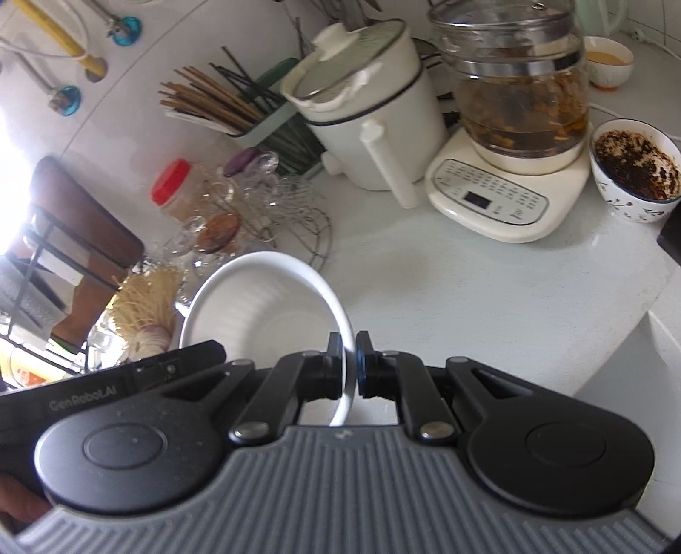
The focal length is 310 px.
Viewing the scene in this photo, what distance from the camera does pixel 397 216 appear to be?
0.398m

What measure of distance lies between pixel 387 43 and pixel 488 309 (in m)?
0.288

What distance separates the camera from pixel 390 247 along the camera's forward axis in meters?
0.378

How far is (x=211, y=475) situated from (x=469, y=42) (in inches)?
12.21

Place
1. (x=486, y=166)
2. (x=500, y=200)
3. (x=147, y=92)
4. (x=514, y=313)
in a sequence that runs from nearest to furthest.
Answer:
(x=514, y=313), (x=500, y=200), (x=486, y=166), (x=147, y=92)

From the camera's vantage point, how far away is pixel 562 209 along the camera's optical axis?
255 millimetres

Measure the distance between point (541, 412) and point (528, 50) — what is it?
0.267 metres

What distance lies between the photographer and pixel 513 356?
0.249 m

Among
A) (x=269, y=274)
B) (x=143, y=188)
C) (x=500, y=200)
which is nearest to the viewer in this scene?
(x=269, y=274)

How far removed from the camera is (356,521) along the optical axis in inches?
1.35

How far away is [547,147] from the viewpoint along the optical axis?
0.252 m

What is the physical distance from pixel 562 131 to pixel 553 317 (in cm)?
18.0

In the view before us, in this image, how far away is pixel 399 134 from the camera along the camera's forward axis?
0.333m

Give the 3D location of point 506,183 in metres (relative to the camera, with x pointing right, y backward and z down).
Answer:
(0.172, -0.299, -0.083)

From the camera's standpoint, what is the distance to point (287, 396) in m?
0.069

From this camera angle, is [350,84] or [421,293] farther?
[421,293]

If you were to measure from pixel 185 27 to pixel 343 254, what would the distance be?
46.2cm

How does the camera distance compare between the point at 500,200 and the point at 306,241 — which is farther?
the point at 306,241

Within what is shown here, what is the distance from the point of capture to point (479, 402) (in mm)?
64

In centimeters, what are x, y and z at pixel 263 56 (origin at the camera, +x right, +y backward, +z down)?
(-14.4, -45.6, -35.9)

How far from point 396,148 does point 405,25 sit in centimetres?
15.0

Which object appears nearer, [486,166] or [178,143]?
[486,166]

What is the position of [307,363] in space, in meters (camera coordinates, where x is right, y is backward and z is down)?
(-0.012, -0.096, 0.032)
